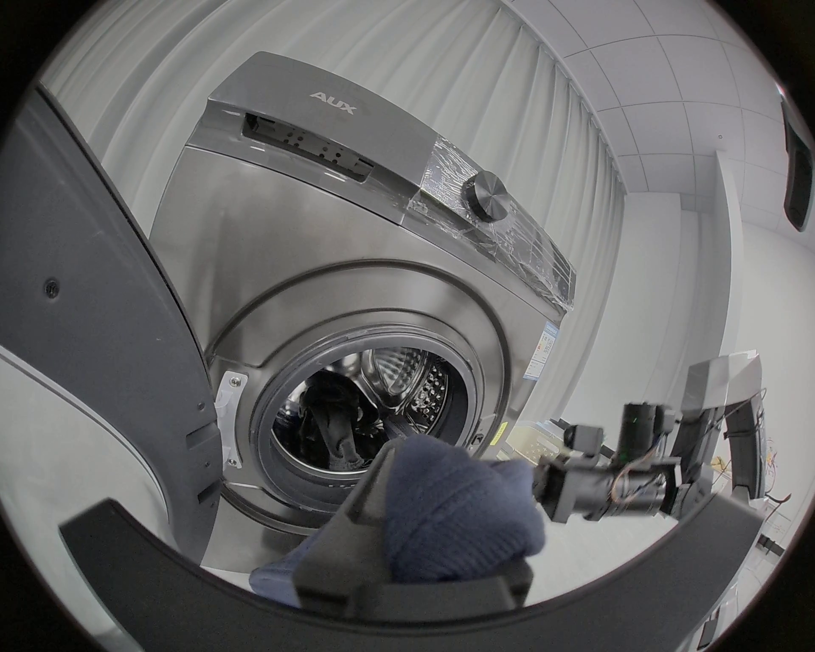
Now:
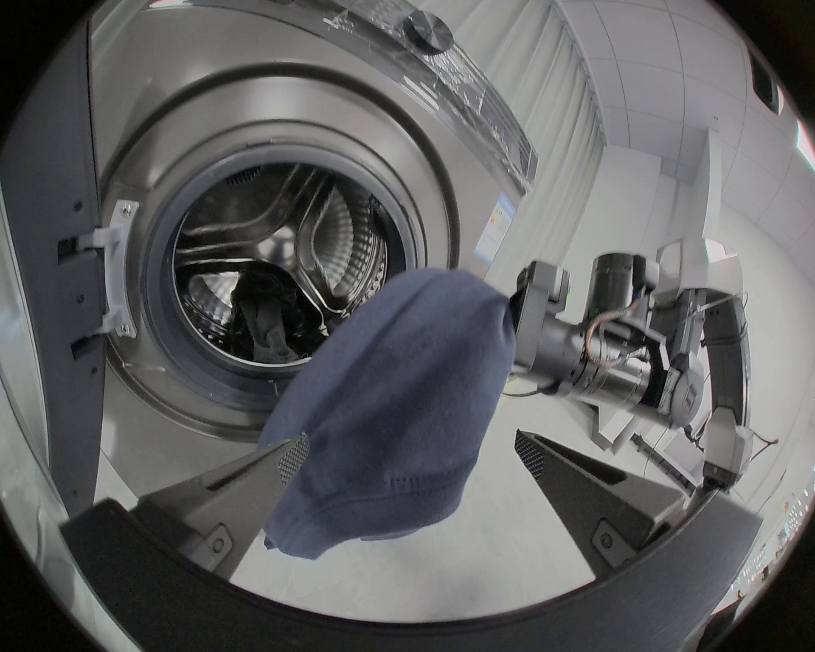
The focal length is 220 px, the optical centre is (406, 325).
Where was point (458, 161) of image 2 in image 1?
[512, 312]
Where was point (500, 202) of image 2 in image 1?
[545, 330]
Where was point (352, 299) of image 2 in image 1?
[405, 396]
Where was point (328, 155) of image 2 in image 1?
[412, 338]
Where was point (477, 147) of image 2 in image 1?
[527, 293]
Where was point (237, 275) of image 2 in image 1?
[306, 381]
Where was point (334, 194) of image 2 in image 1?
hidden
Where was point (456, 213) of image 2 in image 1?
[509, 353]
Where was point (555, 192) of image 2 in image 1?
[586, 258]
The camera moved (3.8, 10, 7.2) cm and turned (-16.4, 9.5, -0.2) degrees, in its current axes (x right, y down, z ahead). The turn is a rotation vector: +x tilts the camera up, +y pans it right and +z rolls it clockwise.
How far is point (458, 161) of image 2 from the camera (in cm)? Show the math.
Match in image 1: (512, 312)
Lens distortion: too large to triangulate
Depth: about 23.4 cm
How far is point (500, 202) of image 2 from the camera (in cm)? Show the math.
Match in image 1: (545, 330)
Lens distortion: too large to triangulate
Depth: about 31.1 cm
